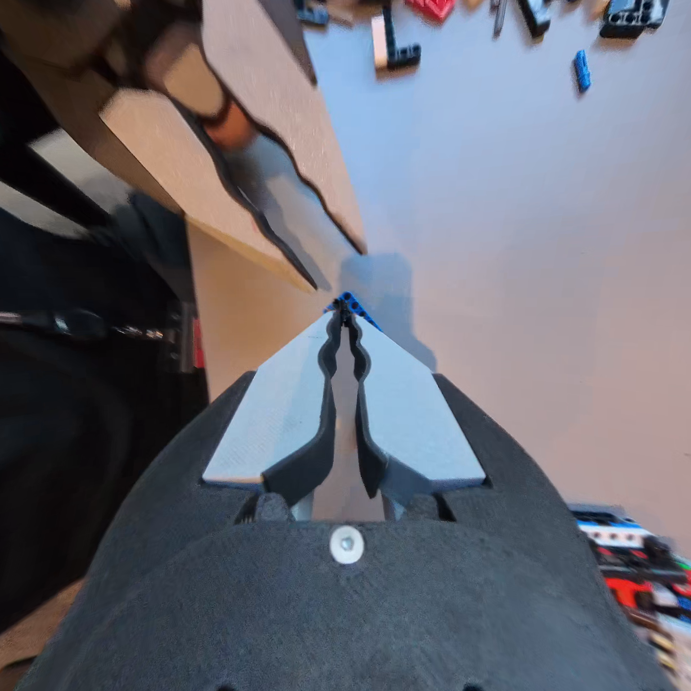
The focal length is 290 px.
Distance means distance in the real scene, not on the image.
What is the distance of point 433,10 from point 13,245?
1.137 feet

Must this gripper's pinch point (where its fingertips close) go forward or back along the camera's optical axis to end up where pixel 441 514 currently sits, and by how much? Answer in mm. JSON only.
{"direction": "back", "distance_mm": 93}

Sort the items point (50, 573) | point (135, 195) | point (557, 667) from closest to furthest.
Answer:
point (557, 667), point (50, 573), point (135, 195)

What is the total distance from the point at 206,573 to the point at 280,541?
0.039 feet

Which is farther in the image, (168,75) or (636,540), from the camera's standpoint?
(636,540)

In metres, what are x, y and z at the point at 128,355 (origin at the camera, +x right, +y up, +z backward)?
(-0.190, -0.008, -0.253)

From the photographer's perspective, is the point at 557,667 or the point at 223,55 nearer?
the point at 557,667

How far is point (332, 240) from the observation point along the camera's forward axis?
204mm

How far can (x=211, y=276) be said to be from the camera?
215 millimetres

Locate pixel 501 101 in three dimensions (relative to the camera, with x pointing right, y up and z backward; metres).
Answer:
(0.103, 0.160, -0.190)

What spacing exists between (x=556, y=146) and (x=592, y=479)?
8.17 inches

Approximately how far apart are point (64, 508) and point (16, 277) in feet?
0.570

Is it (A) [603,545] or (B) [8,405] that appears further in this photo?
(B) [8,405]

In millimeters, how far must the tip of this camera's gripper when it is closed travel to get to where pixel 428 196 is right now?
111

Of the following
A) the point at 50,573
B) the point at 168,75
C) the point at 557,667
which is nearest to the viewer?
the point at 557,667

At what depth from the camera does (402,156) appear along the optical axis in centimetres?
19.8

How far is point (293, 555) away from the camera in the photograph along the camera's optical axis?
0.158 ft

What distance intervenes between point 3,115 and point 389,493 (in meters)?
0.426

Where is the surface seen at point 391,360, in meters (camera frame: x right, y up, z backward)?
(0.016, -0.005, -0.102)

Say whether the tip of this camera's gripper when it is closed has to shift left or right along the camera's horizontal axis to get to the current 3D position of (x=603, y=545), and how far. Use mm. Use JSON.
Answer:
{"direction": "right", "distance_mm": 136}

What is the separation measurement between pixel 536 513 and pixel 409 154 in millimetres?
215

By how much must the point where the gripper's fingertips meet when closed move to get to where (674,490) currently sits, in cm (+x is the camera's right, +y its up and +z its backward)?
(19.0, -9.8, -1.4)

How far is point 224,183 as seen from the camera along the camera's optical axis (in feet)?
0.385

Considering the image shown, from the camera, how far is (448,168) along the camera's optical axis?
0.635 ft

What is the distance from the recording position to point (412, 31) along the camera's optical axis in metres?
0.200

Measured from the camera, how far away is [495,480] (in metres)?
0.064

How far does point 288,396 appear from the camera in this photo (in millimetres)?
86
